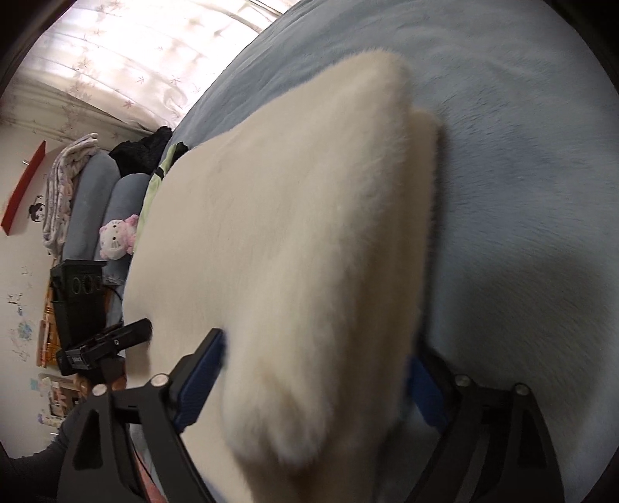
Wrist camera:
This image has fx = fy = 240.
pixel [256, 95] camera distance ... 0.317 meters
distance from pixel [170, 87] to pixel [256, 95] ... 1.128 meters
pixel [252, 107] depth ... 0.301 meters
nearer the camera, pixel [460, 132] or pixel [170, 87] ... Pixel [460, 132]
farther from viewpoint pixel [435, 236] vs pixel [163, 378] ... Pixel [435, 236]
pixel [252, 107] to pixel [163, 378] dist ... 0.372 meters
camera-to-pixel [500, 312] distance ... 0.067 meters
